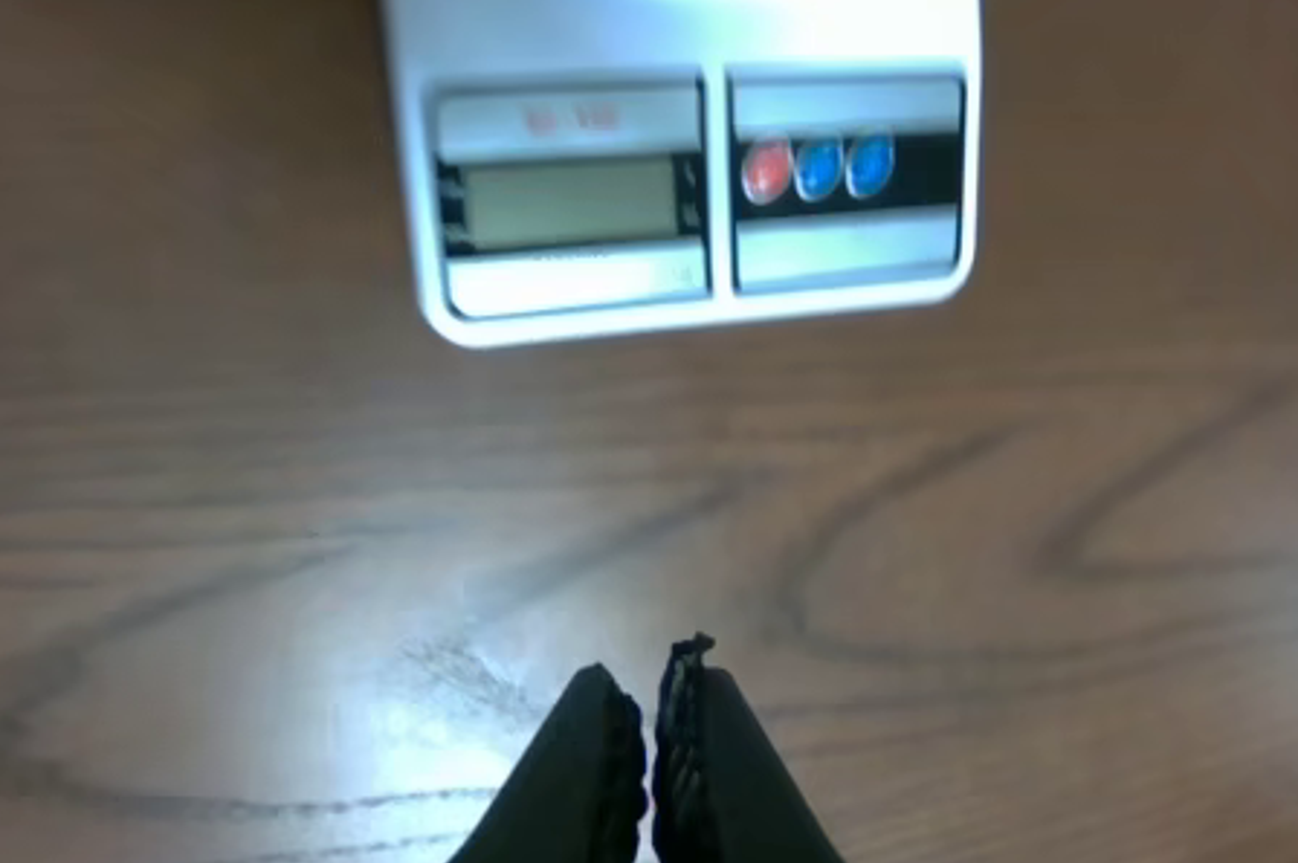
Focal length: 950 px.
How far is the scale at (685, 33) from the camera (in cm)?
24.7
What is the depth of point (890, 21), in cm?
24.2
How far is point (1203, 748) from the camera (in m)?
0.33
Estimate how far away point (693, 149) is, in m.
0.23
